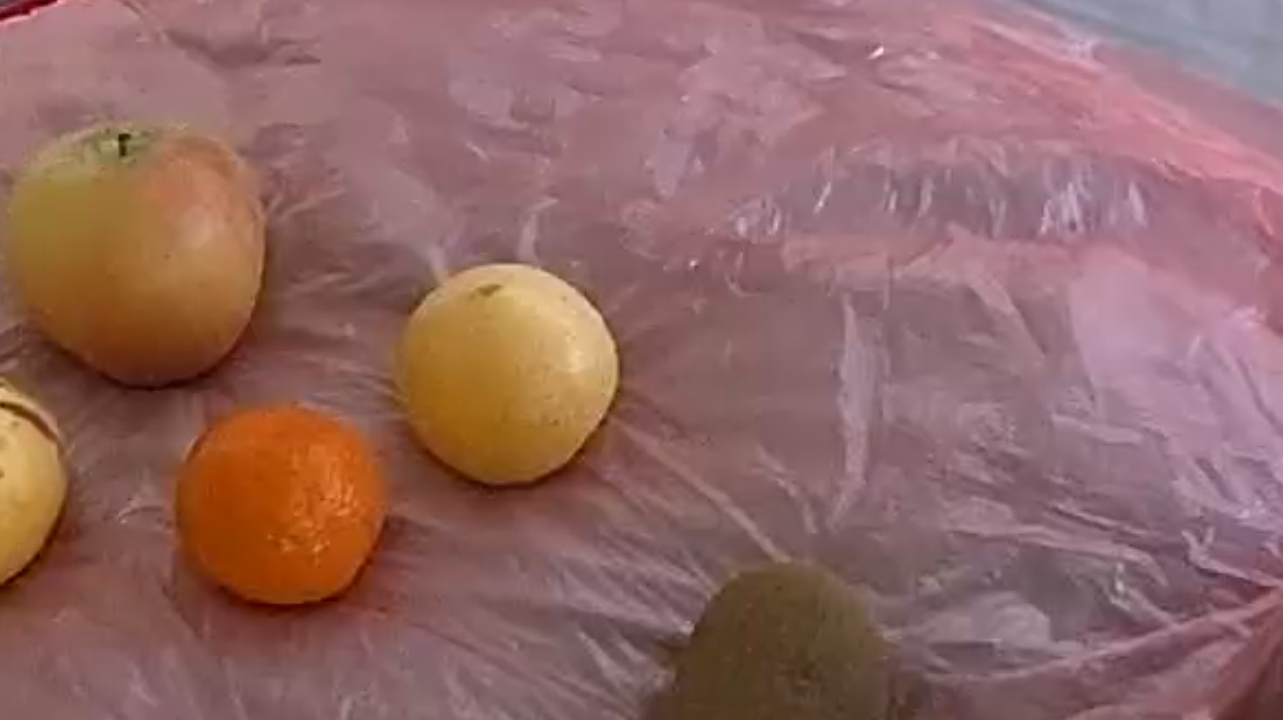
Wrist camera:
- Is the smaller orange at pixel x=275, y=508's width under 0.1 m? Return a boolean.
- True
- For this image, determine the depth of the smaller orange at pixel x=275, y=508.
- 0.281 m.
